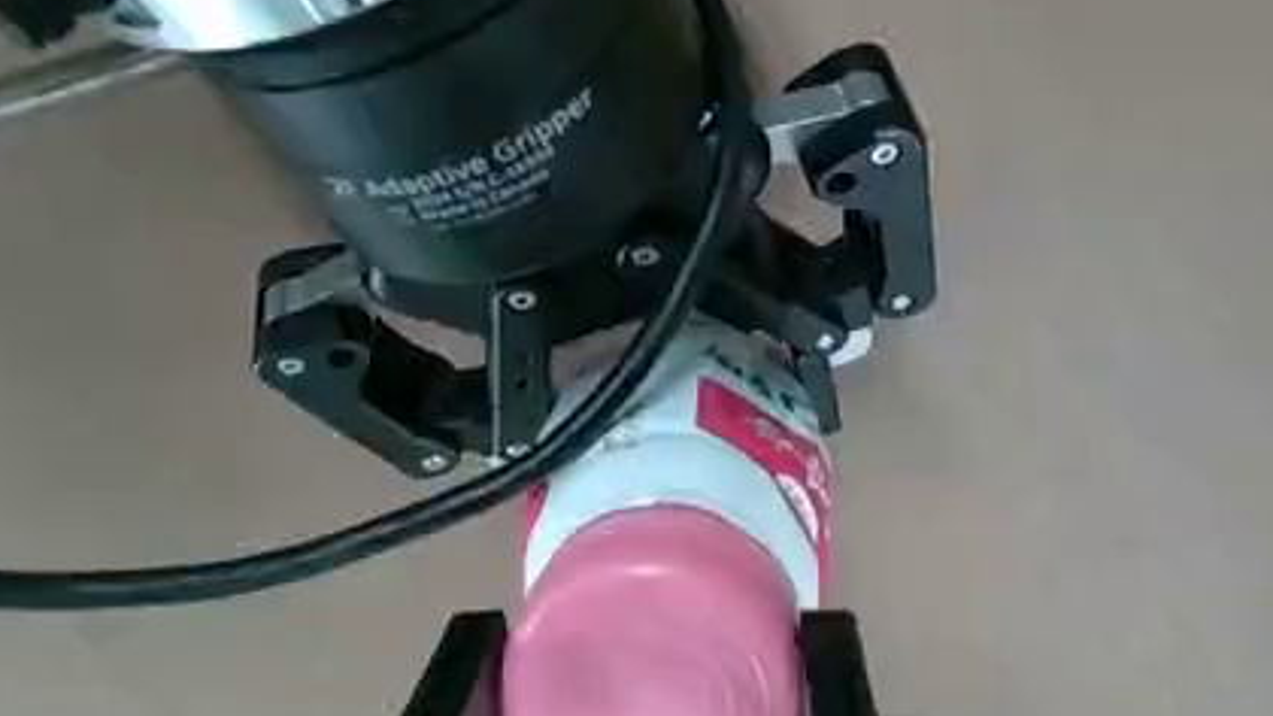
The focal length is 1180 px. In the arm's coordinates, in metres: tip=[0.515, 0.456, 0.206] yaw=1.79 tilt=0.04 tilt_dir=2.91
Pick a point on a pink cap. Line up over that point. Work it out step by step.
Pink cap: pixel (653, 702)
Where the gripper would land: (661, 659)
Gap right in the picture ≈ -0.001 m
Gap up in the picture ≈ -0.002 m
Picture right, in the arm's axes = (cos(yaw), sin(yaw)) = (cos(1.79), sin(1.79)) = (-0.217, 0.976)
Picture up, in the arm's axes = (-sin(yaw), cos(yaw)) = (-0.976, -0.217)
Move = gap right * picture right + gap up * picture up = -0.001 * (-0.217, 0.976) + (-0.002) * (-0.976, -0.217) = (0.002, -0.001) m
Goal = tip + move = (0.515, 0.456) + (0.002, -0.001) = (0.517, 0.455) m
Length of the move = sqrt(0.002^2 + (-0.001)^2) = 0.002 m
Lined up to begin with (within 0.02 m)? 0.002 < 0.02, so yes
